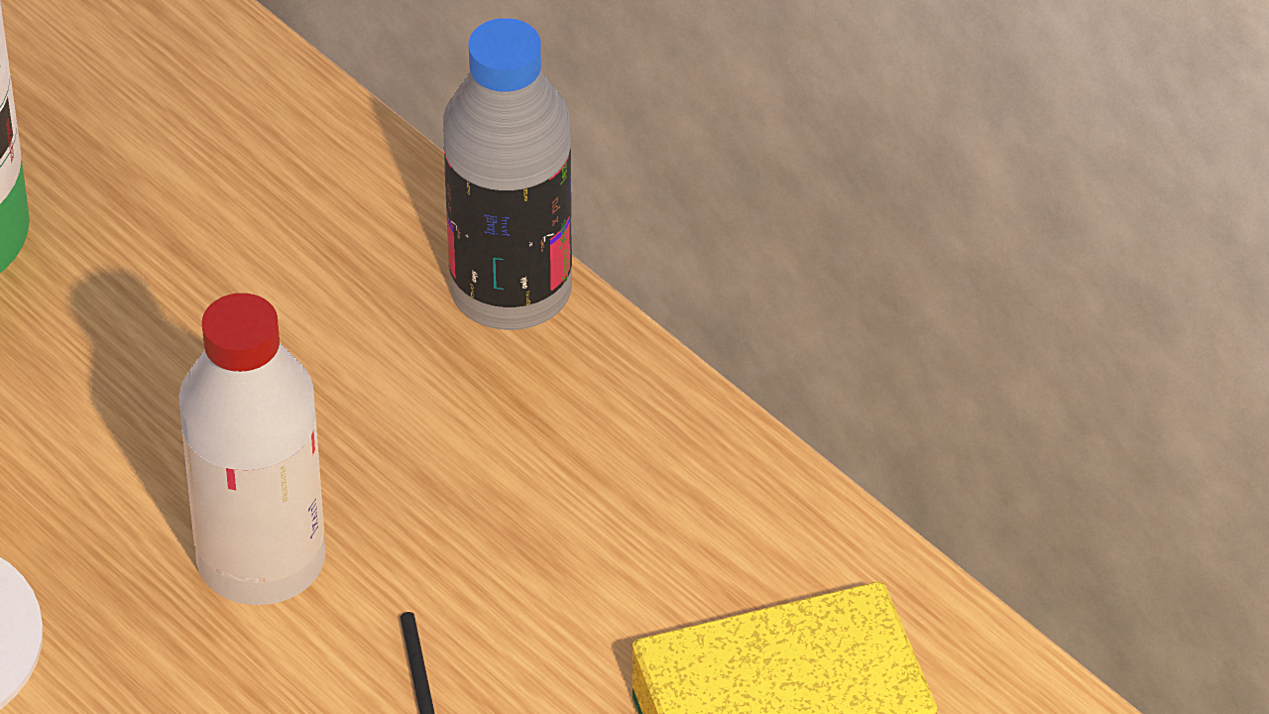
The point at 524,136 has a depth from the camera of 2.03 metres.
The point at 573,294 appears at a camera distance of 2.12 metres.
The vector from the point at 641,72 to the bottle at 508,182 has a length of 0.57 metres.
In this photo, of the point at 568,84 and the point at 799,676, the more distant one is the point at 568,84.
